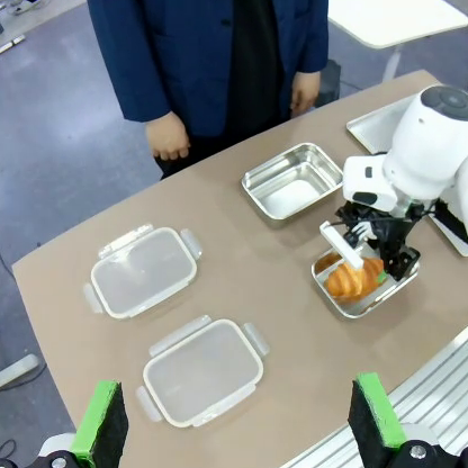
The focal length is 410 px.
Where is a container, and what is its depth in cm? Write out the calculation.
Pixel: (207, 367)
Edges: (143, 407), (260, 335)
Apparent size = √((260 − 143)² + (407 − 335)²) = 137 px
Physical size ≈ 23.8 cm
Distance = focal length × physical size / apparent size = 410 × 23.8 / 137 = 71.2 cm
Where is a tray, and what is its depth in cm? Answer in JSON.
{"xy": [352, 311], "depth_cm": 71.9}
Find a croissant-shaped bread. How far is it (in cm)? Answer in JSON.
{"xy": [349, 285], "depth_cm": 70.3}
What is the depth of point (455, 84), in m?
2.260
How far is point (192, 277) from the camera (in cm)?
74.1
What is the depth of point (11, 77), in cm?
234.8
